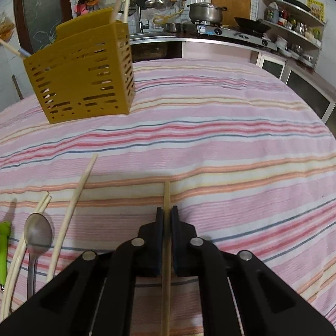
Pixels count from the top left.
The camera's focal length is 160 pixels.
Euclidean the surface at 238,152–the metal spoon at 35,232 (millimetres) ... 217
the pink striped cloth at 217,129 depth (from camera) (millimetres) ... 182
camera-to-surface at 224,235 distance (millimetres) ... 112
the surface at 211,106 depth (millimetres) ... 211
